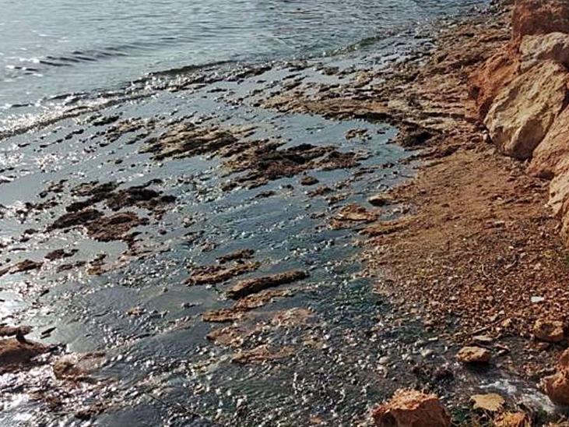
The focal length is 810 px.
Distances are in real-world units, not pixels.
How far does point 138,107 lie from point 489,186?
26.6 feet

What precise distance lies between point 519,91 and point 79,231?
253 inches

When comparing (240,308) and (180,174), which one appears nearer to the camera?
(240,308)

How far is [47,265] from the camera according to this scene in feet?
29.5

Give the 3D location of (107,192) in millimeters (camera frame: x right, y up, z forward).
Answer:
(-2388, 290, 11022)

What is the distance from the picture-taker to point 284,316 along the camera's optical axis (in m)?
7.25

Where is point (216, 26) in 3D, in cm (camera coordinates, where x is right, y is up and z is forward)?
(-204, 564, 2440)

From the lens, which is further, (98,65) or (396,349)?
(98,65)

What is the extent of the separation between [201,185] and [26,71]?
10.5m

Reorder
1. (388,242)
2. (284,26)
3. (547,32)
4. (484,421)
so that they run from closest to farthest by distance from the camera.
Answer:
(484,421)
(388,242)
(547,32)
(284,26)

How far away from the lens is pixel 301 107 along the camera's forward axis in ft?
45.9

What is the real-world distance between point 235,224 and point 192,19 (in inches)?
680

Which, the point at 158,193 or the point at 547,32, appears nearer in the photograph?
the point at 158,193

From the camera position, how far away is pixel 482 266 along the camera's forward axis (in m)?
7.57

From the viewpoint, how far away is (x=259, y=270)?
822cm

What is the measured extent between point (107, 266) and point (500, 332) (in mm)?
4327

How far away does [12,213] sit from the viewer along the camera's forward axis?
10662 mm

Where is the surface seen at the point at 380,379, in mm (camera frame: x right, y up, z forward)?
(731, -1263, 6131)

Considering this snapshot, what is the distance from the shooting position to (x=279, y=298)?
7.59 meters

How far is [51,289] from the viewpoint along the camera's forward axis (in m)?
8.42

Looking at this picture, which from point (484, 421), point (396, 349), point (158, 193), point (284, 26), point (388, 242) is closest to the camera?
point (484, 421)

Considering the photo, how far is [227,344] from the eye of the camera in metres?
6.91

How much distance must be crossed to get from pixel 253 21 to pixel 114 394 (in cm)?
1998
